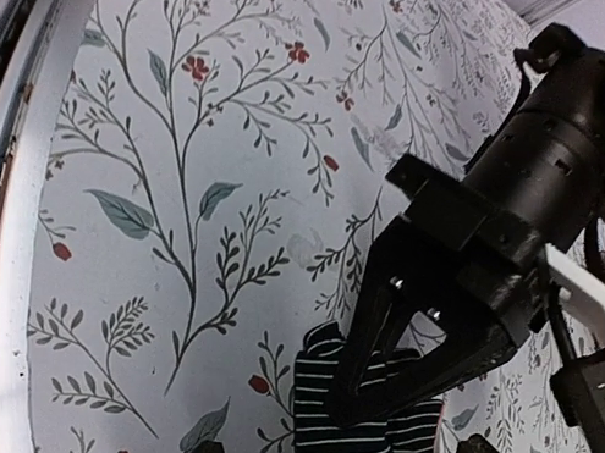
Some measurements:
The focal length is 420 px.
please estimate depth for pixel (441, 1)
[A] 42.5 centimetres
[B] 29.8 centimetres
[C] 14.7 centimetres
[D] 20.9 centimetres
A
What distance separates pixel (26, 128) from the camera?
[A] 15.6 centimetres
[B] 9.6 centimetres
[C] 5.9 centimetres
A
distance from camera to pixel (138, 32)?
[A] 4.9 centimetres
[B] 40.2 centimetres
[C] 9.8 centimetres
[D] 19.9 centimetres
D
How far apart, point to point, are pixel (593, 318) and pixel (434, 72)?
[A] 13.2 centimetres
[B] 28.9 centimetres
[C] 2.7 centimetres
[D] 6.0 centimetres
B
